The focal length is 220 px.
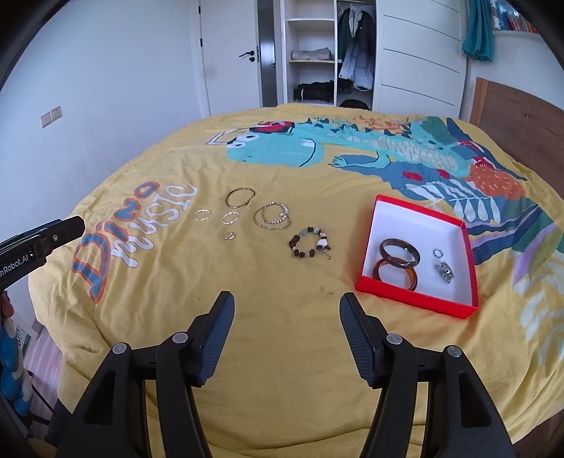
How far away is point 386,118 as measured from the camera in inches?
38.10

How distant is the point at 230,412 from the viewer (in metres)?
0.180

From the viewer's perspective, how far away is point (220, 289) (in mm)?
304

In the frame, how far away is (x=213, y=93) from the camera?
1.863 metres

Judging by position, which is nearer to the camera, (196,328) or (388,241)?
(196,328)

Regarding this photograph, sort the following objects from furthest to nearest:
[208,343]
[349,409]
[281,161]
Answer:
1. [281,161]
2. [349,409]
3. [208,343]

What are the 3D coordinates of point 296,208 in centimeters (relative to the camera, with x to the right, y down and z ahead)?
(2.0, -6.6, 43.5)

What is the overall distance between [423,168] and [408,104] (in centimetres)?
110.3

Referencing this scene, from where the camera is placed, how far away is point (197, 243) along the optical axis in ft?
1.221

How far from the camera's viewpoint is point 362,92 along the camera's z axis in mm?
1477

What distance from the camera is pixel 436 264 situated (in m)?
0.317

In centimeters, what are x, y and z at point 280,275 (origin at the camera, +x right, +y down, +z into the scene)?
(-0.9, 5.1, 32.2)

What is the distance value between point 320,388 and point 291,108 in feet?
4.094

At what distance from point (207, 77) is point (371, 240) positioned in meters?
2.473

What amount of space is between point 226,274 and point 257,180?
28.1 cm

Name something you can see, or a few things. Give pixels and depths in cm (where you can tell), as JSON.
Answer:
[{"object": "wooden headboard", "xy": [522, 120]}, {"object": "red box", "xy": [412, 299], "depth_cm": 26.0}, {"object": "open wardrobe", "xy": [314, 53]}, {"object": "beaded bracelet", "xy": [310, 243]}, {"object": "silver charm", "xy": [445, 272], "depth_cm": 29.2}]

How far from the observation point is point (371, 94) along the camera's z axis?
1.308 m

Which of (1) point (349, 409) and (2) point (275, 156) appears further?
(2) point (275, 156)
